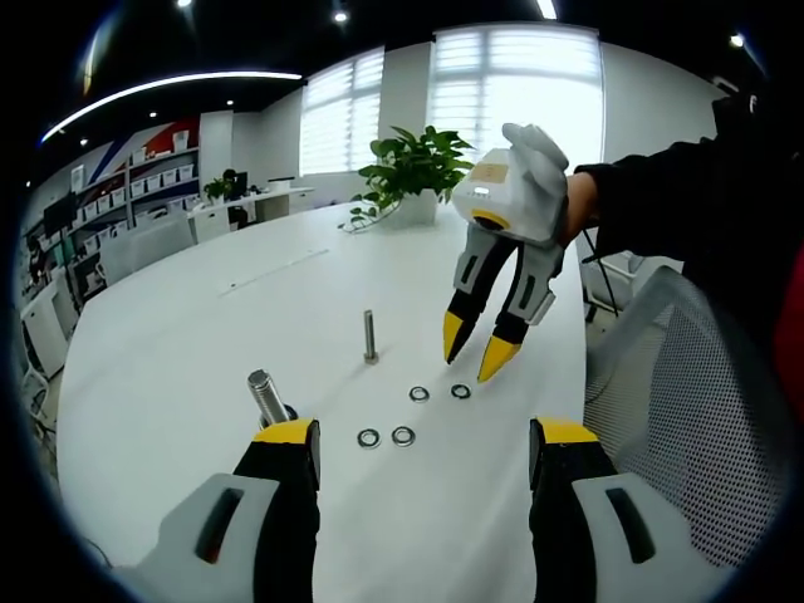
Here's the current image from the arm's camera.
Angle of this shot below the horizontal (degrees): 28
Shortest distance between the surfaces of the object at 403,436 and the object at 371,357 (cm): 9
